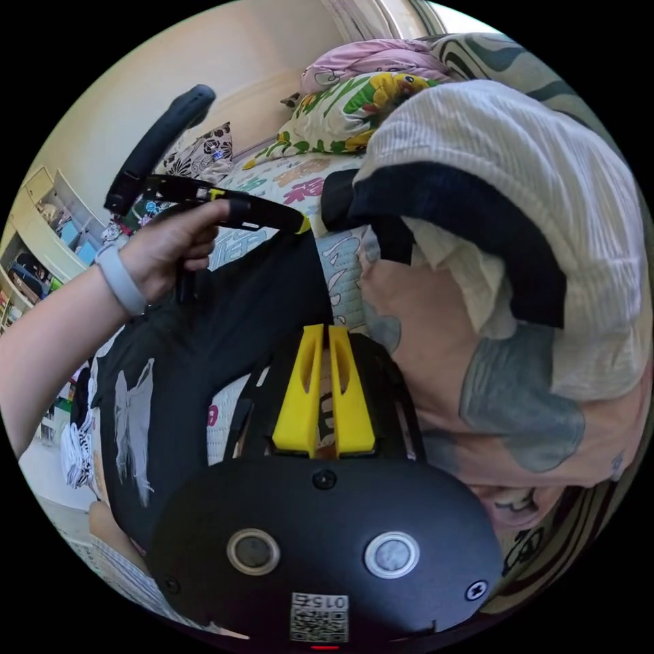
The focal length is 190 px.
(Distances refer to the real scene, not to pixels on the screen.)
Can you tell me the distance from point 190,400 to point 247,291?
0.115m

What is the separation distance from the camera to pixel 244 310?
0.165 m

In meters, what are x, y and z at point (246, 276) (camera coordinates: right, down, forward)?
(-0.083, -0.056, 0.181)

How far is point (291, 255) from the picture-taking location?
17.8 centimetres

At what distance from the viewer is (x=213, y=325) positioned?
168 millimetres

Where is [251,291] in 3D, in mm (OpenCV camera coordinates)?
(-72, -38, 169)

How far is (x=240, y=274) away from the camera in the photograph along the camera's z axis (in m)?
0.186

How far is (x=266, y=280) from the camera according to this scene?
6.71 inches

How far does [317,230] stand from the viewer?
0.617 feet

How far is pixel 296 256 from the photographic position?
17.6cm

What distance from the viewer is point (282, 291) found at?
0.165 metres

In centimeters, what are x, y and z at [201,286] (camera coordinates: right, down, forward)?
(-15.4, -5.6, 20.0)

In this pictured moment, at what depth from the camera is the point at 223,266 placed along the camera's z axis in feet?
0.672
